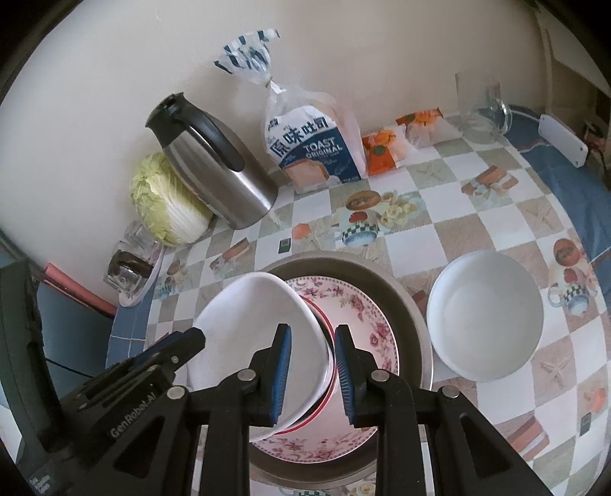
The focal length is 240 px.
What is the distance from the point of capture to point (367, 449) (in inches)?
5.32

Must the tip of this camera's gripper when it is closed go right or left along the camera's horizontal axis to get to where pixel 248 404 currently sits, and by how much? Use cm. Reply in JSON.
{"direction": "left", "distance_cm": 2.2}

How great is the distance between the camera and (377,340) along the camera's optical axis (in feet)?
0.631

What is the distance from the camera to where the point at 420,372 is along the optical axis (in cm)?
14.9

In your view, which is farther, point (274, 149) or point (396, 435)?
point (274, 149)

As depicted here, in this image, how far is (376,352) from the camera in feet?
0.627

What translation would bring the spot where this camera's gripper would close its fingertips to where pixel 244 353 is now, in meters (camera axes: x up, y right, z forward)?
(-0.028, -0.051, 0.036)

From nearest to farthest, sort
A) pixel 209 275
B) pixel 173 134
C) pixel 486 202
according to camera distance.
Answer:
pixel 486 202, pixel 173 134, pixel 209 275

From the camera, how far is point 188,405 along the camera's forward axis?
63 millimetres

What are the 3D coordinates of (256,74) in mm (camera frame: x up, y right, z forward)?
(295, -82, 259)

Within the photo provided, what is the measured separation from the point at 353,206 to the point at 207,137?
227 mm

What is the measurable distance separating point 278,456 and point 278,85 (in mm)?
458

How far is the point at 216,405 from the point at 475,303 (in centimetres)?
22.1

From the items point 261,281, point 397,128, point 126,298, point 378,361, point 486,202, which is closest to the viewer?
point 261,281

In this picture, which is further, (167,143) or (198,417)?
(167,143)

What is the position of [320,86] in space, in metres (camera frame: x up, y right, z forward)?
(0.336, 0.019, 0.334)

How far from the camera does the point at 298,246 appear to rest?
34.0cm

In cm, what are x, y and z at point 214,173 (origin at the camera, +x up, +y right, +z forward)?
(15.3, -15.2, 33.0)

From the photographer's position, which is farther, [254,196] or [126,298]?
[126,298]

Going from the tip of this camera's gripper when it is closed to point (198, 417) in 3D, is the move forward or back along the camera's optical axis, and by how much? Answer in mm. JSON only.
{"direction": "back", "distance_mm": 67}

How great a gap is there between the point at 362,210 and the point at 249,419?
303 millimetres

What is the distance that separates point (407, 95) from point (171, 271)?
0.633 m

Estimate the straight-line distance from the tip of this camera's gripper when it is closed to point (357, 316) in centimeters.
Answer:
9.5

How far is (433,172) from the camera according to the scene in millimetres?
297

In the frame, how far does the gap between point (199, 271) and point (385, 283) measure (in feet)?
1.185

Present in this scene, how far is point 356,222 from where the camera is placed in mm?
315

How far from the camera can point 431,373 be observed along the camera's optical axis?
5.64 inches
